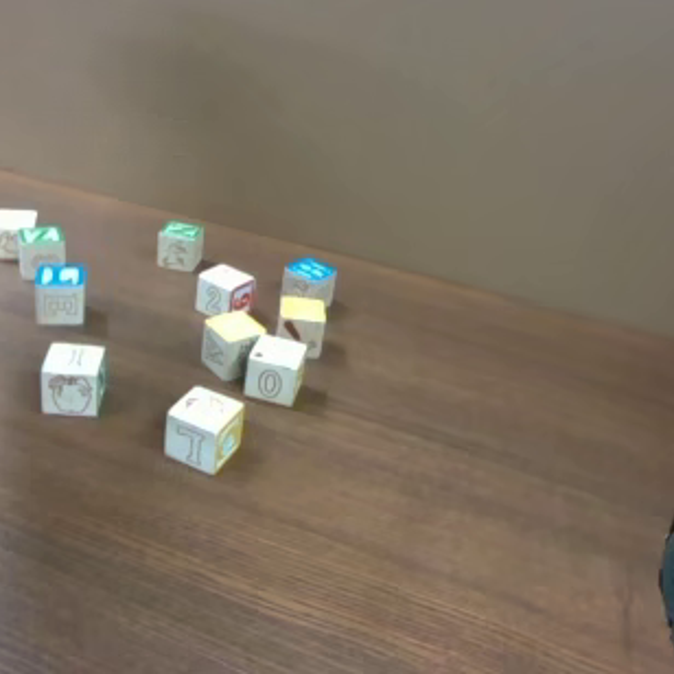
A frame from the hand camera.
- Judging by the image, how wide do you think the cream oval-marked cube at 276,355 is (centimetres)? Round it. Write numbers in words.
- three centimetres
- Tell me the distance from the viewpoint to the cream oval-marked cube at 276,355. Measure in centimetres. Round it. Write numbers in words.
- forty-two centimetres
